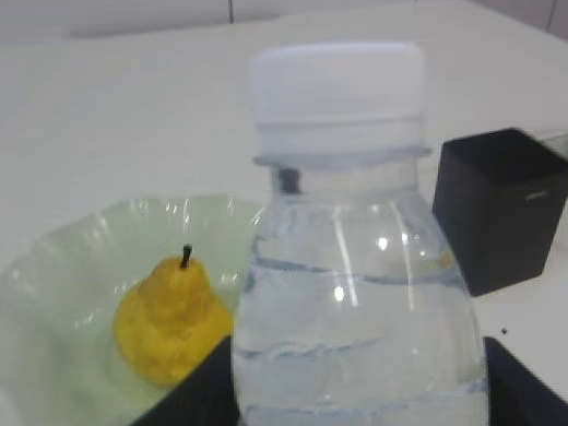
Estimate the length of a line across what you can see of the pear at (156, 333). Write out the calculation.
True size ≈ 6.5 cm
Edges: (127, 359), (210, 287)
Size in pixels = √((210 - 127)² + (359 - 287)²) = 110 px
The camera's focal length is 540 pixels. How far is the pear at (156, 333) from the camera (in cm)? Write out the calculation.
Distance from the camera = focal length · true size / size in pixels = 540 · 6.5 / 110 = 31.9 cm
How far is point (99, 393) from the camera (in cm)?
33.2
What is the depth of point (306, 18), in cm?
100.8
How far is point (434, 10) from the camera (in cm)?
109.2
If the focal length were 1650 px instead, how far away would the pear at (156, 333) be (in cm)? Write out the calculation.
Distance from the camera = focal length · true size / size in pixels = 1650 · 6.5 / 110 = 97.5 cm
